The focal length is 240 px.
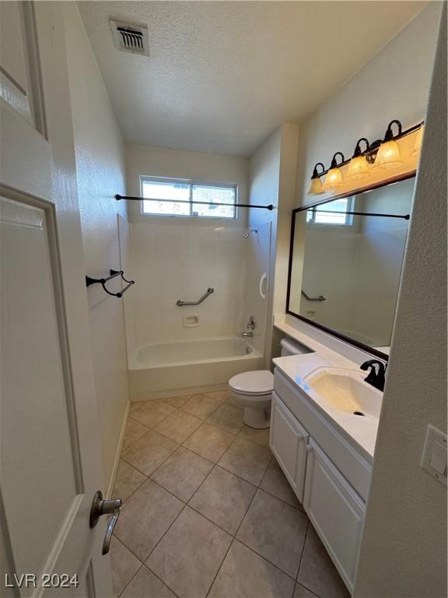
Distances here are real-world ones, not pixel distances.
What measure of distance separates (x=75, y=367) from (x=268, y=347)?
7.47ft

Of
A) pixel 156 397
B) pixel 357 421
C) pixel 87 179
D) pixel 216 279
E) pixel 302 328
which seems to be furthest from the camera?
pixel 216 279

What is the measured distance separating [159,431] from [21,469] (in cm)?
207

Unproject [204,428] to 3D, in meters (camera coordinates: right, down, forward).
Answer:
(-0.18, 1.19, 2.20)

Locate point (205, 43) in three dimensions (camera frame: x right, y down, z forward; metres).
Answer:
(-0.11, -1.49, 1.40)

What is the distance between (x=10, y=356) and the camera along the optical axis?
0.34 m

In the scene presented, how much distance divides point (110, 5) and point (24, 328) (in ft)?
5.76

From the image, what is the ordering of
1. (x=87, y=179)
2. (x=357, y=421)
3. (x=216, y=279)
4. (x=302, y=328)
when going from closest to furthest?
1. (x=357, y=421)
2. (x=87, y=179)
3. (x=302, y=328)
4. (x=216, y=279)

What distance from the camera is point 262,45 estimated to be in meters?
1.41

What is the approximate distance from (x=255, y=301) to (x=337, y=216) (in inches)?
56.3

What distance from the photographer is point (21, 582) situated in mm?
337

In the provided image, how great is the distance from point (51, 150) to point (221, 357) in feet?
10.0

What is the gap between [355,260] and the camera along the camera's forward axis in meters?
1.71

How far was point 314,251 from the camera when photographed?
7.04 feet

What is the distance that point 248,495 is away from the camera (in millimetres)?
1597

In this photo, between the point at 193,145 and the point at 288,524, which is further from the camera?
the point at 193,145

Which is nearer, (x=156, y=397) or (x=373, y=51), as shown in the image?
(x=373, y=51)

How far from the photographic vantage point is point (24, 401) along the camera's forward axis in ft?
1.22

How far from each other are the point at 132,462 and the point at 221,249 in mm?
2460

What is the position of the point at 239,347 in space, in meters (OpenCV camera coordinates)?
(0.21, 0.67, 3.31)

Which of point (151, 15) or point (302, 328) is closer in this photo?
point (151, 15)

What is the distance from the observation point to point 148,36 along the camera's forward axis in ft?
4.52

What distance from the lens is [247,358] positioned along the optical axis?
278cm
